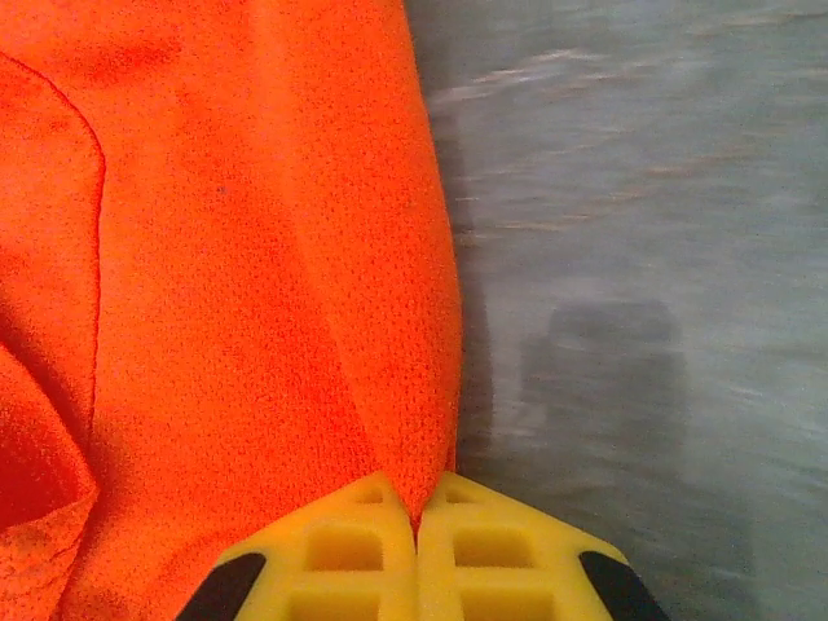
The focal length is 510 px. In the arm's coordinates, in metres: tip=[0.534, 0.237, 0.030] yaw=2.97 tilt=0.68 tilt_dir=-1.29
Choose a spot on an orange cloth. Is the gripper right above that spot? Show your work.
Orange cloth: pixel (230, 309)
Spot straight below the gripper: (426, 492)
Gap right in the picture ≈ -0.043 m
Gap up in the picture ≈ 0.036 m
Picture right, in the arm's axes = (cos(yaw), sin(yaw)) = (cos(2.97), sin(2.97)) = (-0.985, 0.171)
Picture up, in the arm's axes = (-sin(yaw), cos(yaw)) = (-0.171, -0.985)
Move = gap right × picture right + gap up × picture up = -0.043 × (-0.985, 0.171) + 0.036 × (-0.171, -0.985) = (0.036, -0.043) m
Goal = tip + move = (0.534, 0.237) + (0.036, -0.043) = (0.570, 0.194) m
Length of the move = √(0.036² + (-0.043)²) = 0.056 m
Lined up (within 0.02 m)? 0.056 ≥ 0.02, so no
